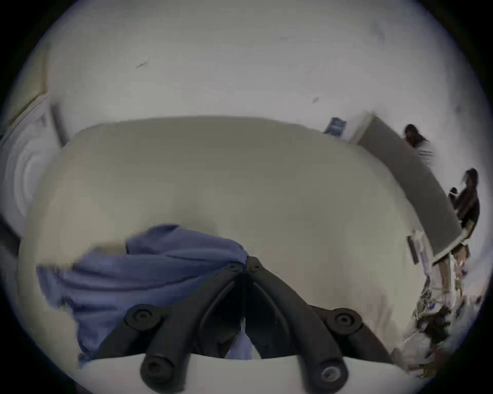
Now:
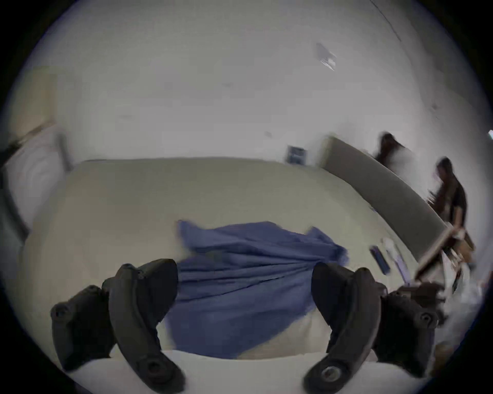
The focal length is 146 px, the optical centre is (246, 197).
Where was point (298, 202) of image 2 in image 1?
[355, 183]
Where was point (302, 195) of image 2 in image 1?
[356, 175]
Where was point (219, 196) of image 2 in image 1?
[281, 170]
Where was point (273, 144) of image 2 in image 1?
[316, 111]
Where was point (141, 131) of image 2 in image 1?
[158, 84]
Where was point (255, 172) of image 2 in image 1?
[306, 142]
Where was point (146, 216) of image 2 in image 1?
[186, 202]
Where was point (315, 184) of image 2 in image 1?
[361, 163]
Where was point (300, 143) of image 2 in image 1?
[342, 115]
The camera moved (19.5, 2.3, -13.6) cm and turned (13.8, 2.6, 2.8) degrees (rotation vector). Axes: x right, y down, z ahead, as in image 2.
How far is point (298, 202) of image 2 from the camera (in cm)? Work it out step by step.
In image 1: (355, 183)
Lens distortion: too large to triangulate
Depth ≈ 66.7 cm
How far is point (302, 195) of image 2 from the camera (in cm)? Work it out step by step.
In image 1: (356, 175)
Lens distortion: too large to triangulate
Depth ≈ 73.0 cm
